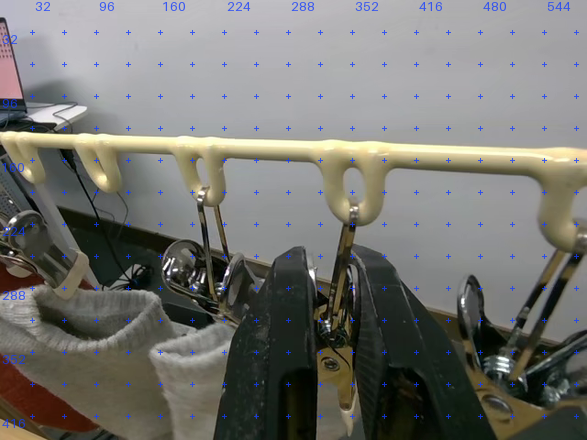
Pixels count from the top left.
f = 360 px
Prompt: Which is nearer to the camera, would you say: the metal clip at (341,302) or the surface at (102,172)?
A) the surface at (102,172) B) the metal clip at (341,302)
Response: B

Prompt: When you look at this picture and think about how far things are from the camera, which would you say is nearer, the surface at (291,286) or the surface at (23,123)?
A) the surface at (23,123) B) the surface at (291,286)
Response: B

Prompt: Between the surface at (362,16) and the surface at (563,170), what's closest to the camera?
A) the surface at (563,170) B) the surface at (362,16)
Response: A

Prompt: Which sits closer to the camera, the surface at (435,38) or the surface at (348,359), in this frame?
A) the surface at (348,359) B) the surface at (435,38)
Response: A

